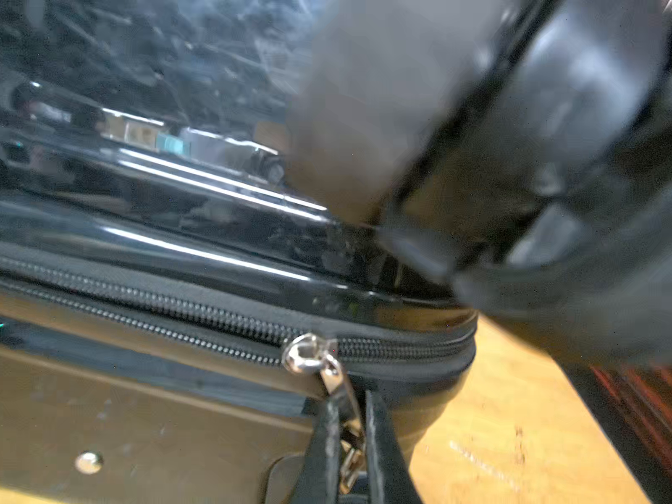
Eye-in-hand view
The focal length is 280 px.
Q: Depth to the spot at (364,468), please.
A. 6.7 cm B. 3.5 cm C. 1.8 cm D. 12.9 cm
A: A
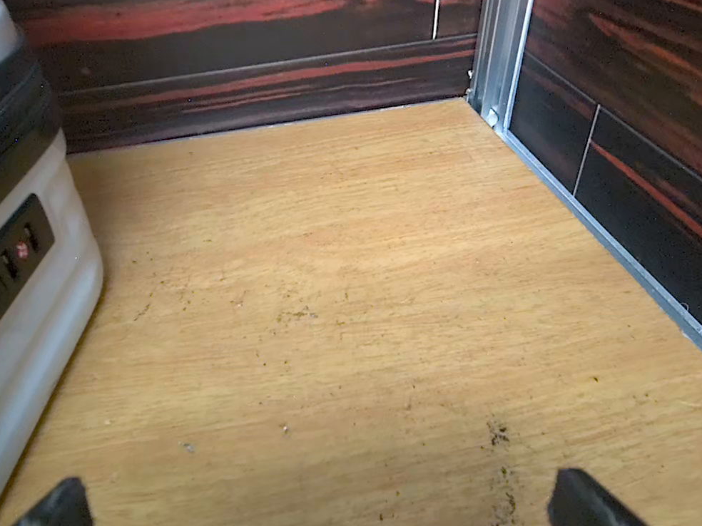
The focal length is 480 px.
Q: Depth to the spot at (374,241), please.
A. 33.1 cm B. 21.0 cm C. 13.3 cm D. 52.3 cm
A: A
